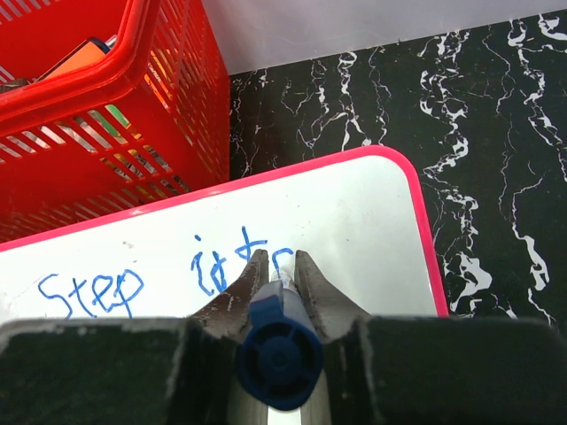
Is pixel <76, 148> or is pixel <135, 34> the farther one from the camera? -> pixel <76, 148>
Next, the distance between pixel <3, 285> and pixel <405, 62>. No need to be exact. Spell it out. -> fifty-one centimetres
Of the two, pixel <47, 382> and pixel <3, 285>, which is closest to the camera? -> pixel <47, 382>
